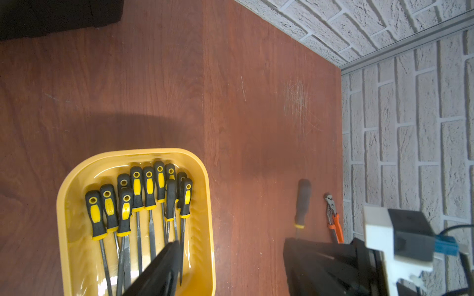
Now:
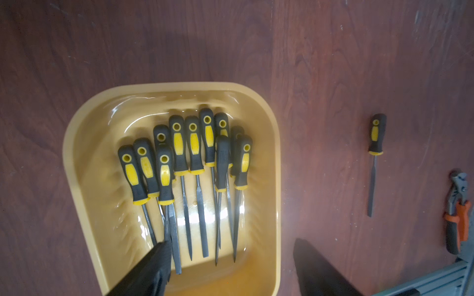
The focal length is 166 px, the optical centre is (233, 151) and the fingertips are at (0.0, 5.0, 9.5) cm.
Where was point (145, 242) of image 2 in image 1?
[98, 277]
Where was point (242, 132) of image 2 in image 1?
[185, 176]
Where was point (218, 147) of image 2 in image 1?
[168, 187]
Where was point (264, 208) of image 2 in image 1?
[203, 231]
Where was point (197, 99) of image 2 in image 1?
[153, 155]
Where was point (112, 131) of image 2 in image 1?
[82, 180]
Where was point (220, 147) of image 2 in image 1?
[169, 187]
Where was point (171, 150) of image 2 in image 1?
[132, 191]
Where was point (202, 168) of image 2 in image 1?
[155, 204]
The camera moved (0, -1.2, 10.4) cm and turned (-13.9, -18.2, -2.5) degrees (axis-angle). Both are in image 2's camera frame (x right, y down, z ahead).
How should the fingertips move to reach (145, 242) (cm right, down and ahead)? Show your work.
Same point in image 1: (98, 277)
Lens distortion: small
With the camera's turn undone = (98, 277) rotated by (13.9, 18.2, 2.5) degrees = (176, 205)
Shift in y = 205 - 242 = -37 px
Pixels from centre = 205 - 151 = 54 px
Depth = (focal length × move down - pixels from centre × move ahead) / shift = (166 × (-1.2) - 54 × 10.4) / (-37) = (-199.2 - 561.6) / (-37) = -760.8 / (-37) = 20.6 cm
Right of the camera ≈ -10.9 cm
Down from the camera ≈ 10.6 cm
From the fingertips = (right, down, depth) - fingertips = (-10.9, 10.6, 20.6) - (0.0, 5.0, 9.5) = (-10.9, 5.6, 11.1) cm
Between the fingers? no
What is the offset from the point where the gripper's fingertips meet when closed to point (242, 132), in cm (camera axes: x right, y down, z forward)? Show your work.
Same point in image 1: (185, 176)
Lens distortion: small
With the camera's turn undone = (185, 176) rotated by (13.9, 18.2, 2.5) degrees = (239, 134)
Shift in x = 239 - 242 = -3 px, too small to triangulate
Depth ≈ 19.8 cm
Right of the camera ≈ 1.1 cm
Down from the camera ≈ -2.1 cm
From the fingertips = (right, down, depth) - fingertips = (1.1, -2.1, 19.8) - (0.0, 5.0, 9.5) = (1.1, -7.1, 10.3) cm
Between the fingers? no
